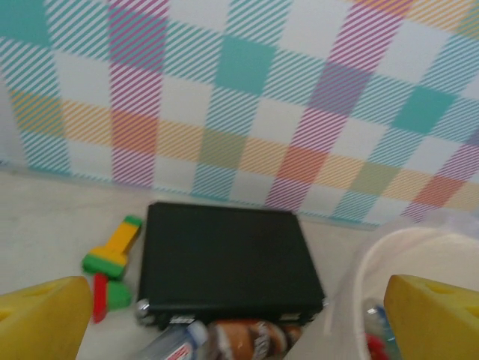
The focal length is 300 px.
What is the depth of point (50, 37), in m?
0.46
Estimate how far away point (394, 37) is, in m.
0.46
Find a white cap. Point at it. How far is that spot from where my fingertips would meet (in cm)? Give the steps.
Where the fingertips would meet: pixel (237, 292), depth ~ 9.3 cm
White cap: pixel (197, 329), depth ~ 41.2 cm
Forward = object depth - fingertip depth = 41.2 - 9.3 = 31.9 cm
Right of the fingertips ~ -5.4 cm
Down from the fingertips ~ 17.4 cm
Straight-line distance = sqrt(forward**2 + right**2 + down**2) = sqrt(31.9**2 + (-5.4)**2 + 17.4**2) = 36.7 cm
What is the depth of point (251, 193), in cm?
68.4
